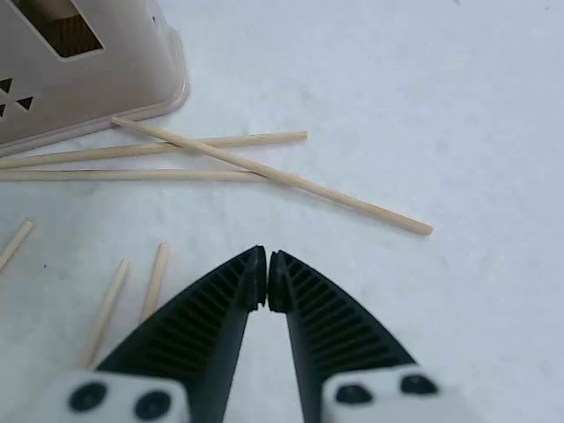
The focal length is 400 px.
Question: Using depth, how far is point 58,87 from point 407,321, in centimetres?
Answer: 21.6 centimetres

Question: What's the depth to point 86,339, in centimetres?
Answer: 20.1 centimetres

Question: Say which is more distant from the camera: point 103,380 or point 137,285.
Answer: Point 137,285

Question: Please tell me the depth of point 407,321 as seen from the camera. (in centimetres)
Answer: 19.0 centimetres

